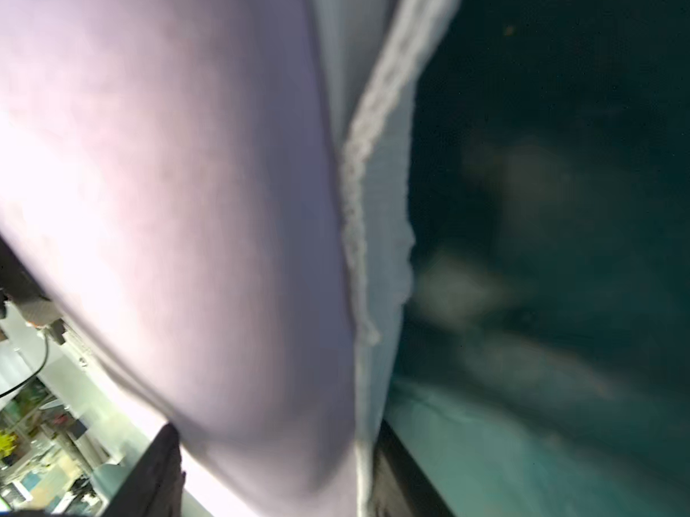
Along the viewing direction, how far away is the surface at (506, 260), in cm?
8
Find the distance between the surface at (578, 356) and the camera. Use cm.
8
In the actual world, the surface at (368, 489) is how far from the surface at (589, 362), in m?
0.05
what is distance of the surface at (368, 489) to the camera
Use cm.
10
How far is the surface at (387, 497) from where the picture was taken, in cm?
9
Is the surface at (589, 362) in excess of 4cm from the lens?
yes
